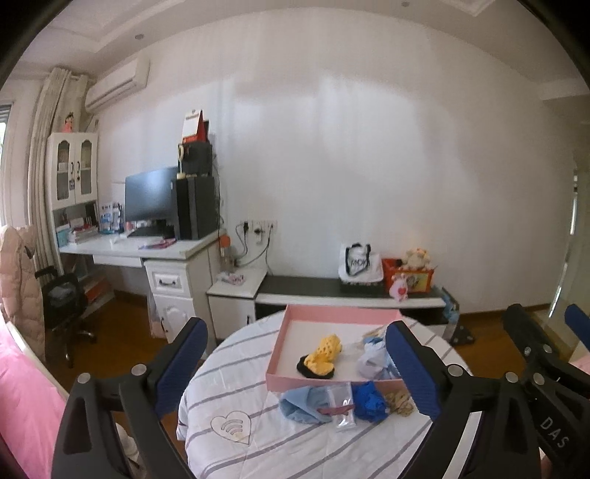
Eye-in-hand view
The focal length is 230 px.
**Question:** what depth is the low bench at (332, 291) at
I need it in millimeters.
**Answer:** 1524 mm.

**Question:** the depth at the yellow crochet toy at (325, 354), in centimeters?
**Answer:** 45.9 cm.

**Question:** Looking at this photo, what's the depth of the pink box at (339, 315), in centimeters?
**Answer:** 61.7 cm.

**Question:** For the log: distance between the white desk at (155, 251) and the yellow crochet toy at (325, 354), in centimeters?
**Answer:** 125.0 cm.

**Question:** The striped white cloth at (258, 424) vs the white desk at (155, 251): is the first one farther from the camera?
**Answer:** No.

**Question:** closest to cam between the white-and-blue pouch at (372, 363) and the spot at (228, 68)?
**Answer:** The white-and-blue pouch at (372, 363).

